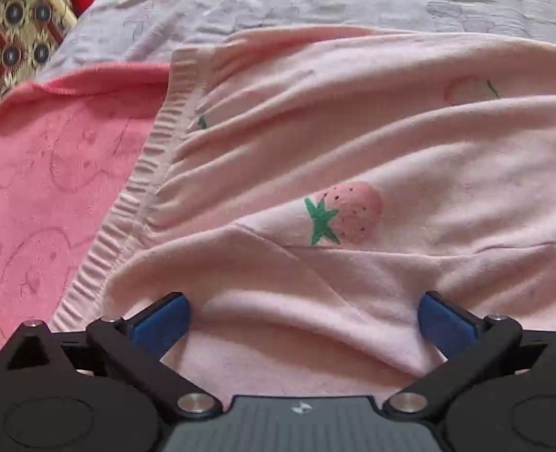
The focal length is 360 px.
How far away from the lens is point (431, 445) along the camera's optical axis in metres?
0.049

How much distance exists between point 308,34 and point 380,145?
0.087 meters

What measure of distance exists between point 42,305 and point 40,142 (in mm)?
120

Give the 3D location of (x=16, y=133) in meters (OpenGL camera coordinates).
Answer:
(-0.216, 0.072, -0.231)

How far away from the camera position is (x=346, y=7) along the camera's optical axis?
0.761ft

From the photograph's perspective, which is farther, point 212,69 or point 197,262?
point 212,69

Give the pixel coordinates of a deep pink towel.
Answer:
(42,197)

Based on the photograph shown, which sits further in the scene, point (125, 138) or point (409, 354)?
point (125, 138)

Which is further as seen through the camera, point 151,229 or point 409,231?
point 151,229

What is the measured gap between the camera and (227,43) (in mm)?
186

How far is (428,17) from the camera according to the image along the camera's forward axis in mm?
214

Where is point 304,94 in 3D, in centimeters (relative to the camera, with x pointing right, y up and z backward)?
(1.2, 6.4, -16.8)

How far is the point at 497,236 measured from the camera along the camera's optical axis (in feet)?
0.441

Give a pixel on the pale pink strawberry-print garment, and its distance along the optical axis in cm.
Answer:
[351,168], 16.1 cm

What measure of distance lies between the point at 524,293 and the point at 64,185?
0.843ft

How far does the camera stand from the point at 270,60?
7.50 inches

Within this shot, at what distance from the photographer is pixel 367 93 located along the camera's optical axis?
0.169 m

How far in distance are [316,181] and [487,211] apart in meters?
0.080

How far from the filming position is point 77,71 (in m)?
0.226
